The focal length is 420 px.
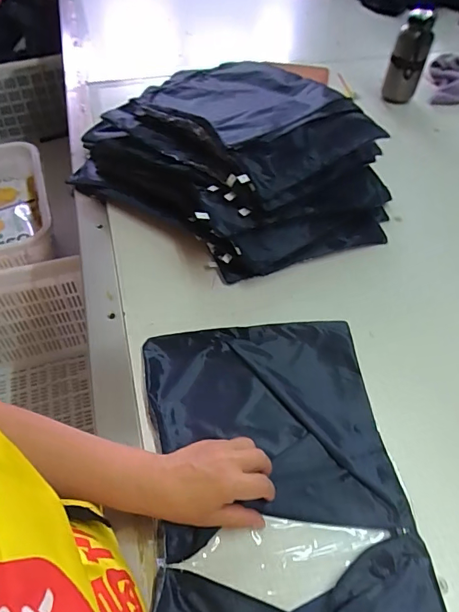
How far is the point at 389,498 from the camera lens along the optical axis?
1.425ft

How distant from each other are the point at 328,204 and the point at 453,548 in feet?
1.418

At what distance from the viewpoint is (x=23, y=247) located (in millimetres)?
1258

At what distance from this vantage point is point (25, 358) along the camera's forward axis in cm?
137.4

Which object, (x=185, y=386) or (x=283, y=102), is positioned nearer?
(x=185, y=386)

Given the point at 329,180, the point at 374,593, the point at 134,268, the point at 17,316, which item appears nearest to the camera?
the point at 374,593

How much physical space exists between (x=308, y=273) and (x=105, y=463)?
0.383 m

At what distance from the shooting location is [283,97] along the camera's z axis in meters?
0.691

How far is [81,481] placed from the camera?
365 millimetres

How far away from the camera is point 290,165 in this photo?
0.553 m

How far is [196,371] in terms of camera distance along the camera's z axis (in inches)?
20.47

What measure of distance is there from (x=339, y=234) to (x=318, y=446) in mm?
321

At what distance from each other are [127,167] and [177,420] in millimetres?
425

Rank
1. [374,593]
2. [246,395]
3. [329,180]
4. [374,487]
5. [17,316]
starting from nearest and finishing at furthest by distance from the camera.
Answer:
[374,593] < [374,487] < [246,395] < [329,180] < [17,316]

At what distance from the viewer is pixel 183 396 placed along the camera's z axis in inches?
19.50

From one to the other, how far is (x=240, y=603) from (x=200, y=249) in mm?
437

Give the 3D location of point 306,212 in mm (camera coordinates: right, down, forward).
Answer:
(108, -132, 590)

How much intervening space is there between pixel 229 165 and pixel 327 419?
1.132ft

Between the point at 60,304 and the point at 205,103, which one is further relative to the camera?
the point at 60,304

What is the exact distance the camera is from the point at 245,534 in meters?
0.411

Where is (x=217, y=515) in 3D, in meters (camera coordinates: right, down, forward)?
(-0.011, 0.194, 0.388)

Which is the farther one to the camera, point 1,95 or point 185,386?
point 1,95

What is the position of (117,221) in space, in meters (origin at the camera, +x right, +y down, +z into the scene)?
(-0.186, -0.140, 0.694)
